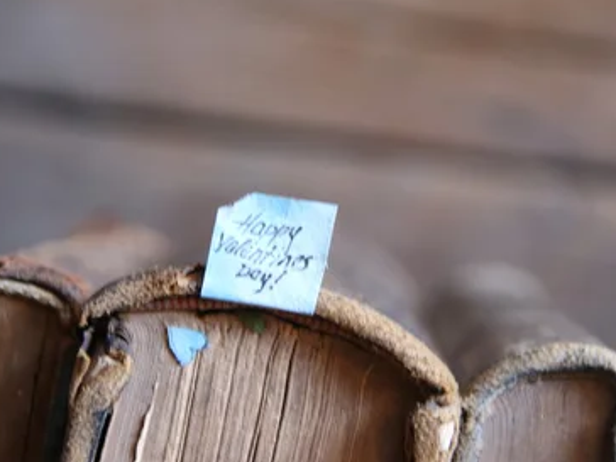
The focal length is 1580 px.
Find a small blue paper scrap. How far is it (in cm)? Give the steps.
Pixel: (269, 253)
Opposite edges: (202, 283), (334, 224)
Size in the image = √((334 - 202)² + (283 - 224)²) = 145 px
True size ≈ 2.1 cm
Distance from the camera = focal length × true size / size in the image = 1580 × 2.1 / 145 = 22.9 cm
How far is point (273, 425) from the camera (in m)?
0.233
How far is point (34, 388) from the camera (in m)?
0.243
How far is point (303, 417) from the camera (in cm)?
23.3
